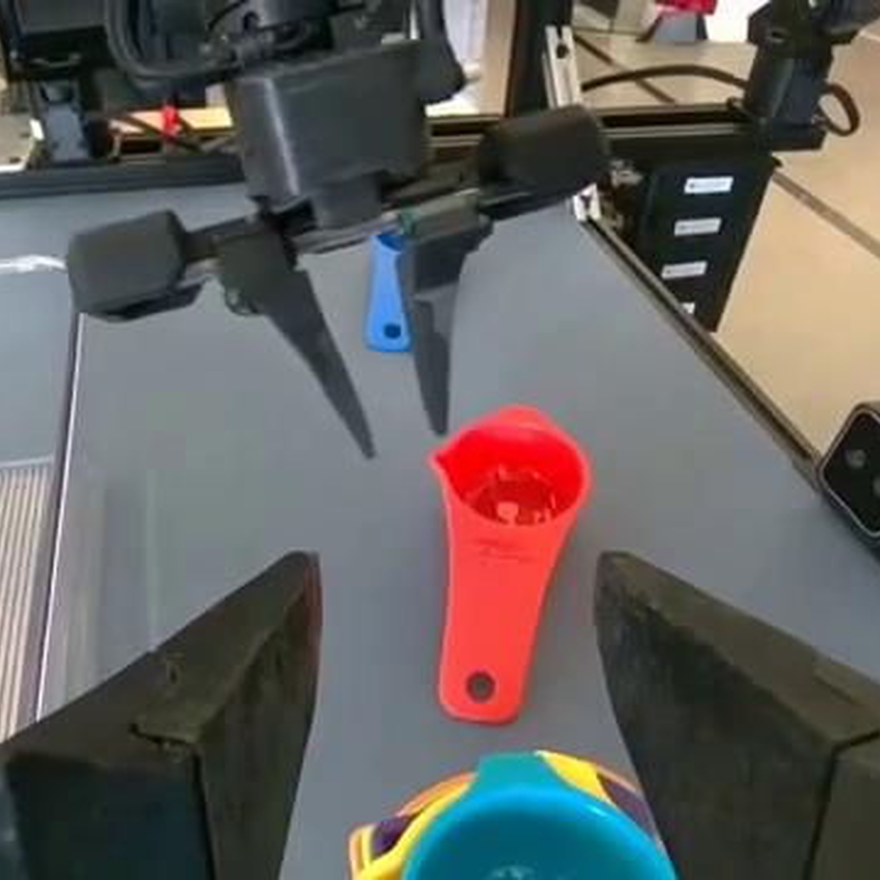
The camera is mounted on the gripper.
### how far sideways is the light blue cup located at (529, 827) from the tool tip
0.022 m right.

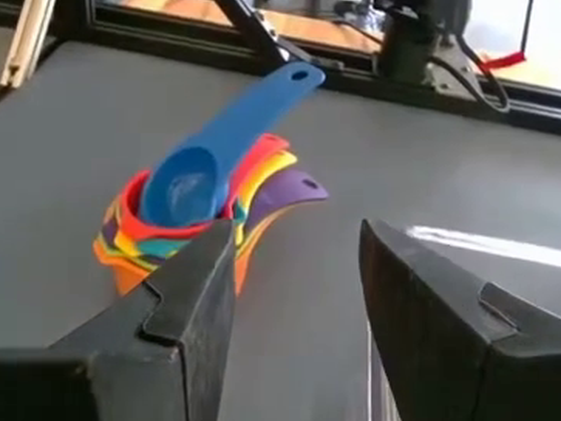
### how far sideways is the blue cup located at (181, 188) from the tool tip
0.054 m left.

